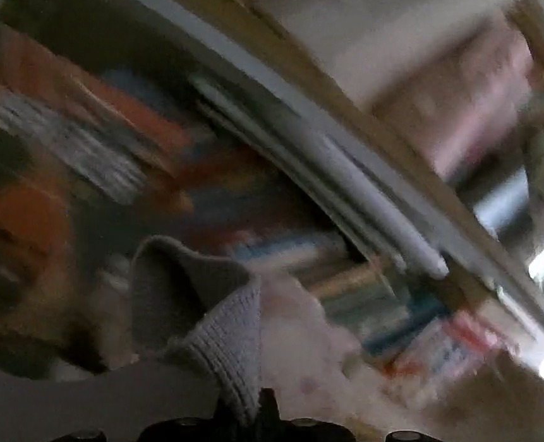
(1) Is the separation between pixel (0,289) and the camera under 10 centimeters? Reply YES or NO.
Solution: NO
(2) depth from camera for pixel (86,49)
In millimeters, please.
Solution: around 286 millimeters
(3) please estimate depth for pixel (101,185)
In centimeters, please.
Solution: around 30.3 centimeters
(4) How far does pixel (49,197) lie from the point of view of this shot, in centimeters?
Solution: around 29.3 centimeters
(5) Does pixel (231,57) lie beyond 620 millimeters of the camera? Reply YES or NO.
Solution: NO
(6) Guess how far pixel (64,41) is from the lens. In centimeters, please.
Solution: around 28.2 centimeters
